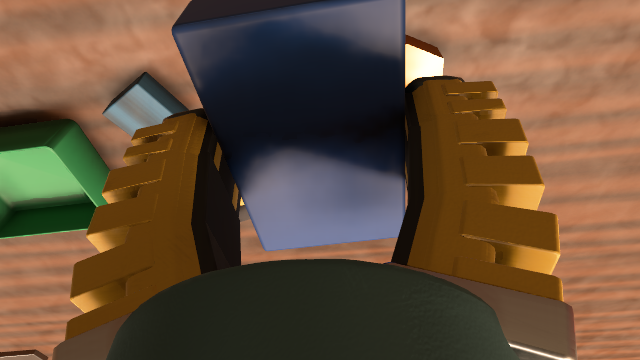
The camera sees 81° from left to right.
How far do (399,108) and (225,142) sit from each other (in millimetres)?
51

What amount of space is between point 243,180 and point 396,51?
0.201 ft

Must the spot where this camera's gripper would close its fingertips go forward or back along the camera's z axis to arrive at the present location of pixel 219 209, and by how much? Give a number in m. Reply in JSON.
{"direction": "back", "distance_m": 0.020}

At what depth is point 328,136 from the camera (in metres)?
0.11

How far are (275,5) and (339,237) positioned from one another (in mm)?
85

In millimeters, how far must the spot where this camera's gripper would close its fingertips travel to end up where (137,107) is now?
333

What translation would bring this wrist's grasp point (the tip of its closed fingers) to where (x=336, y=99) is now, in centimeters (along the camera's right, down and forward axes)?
(0.6, -1.4, -1.6)

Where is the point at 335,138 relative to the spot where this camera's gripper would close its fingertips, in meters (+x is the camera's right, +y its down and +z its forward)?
(0.006, -0.004, -0.007)

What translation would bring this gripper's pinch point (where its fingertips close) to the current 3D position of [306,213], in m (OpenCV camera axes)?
(-0.003, 0.020, 0.015)

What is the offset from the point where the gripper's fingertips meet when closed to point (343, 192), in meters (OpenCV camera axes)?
(0.009, 0.012, 0.008)

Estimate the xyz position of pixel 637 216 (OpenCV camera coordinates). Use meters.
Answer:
(0.466, 0.054, 0.552)

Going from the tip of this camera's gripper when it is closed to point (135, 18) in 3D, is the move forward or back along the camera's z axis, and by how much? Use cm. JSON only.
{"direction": "forward", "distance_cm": 23.5}

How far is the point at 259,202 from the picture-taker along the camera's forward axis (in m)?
0.13

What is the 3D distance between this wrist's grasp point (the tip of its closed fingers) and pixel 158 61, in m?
0.33

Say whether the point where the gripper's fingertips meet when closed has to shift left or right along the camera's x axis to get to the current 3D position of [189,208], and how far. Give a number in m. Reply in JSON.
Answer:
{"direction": "left", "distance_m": 0.028}

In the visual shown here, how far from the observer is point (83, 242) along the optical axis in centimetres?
57.8

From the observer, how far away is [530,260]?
0.07 meters

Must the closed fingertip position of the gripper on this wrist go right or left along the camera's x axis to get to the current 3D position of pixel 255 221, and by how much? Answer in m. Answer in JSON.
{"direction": "left", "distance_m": 0.022}

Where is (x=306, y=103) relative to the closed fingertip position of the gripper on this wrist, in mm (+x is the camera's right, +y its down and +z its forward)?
(-2, -13, -15)

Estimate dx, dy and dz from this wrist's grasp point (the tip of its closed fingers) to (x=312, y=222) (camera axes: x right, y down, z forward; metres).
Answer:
(-0.001, 0.024, 0.019)
